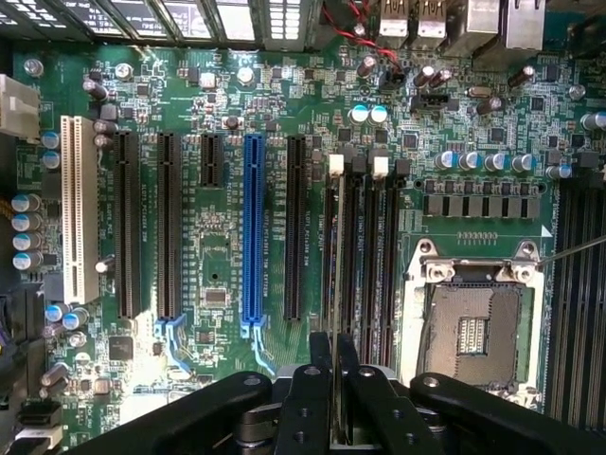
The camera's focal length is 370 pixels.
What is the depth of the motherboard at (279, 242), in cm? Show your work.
Real size ~ 26.4 cm
Opposite edges: (37, 245), (554, 240)
Size in pixels = sqrt((554 - 37)**2 + (245 - 240)**2) = 517 px
Distance from the camera = focal length * real size / size in pixels = 370 * 26.4 / 517 = 18.9 cm
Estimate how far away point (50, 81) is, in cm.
17.7
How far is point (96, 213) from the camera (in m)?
0.18
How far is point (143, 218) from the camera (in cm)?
18.4
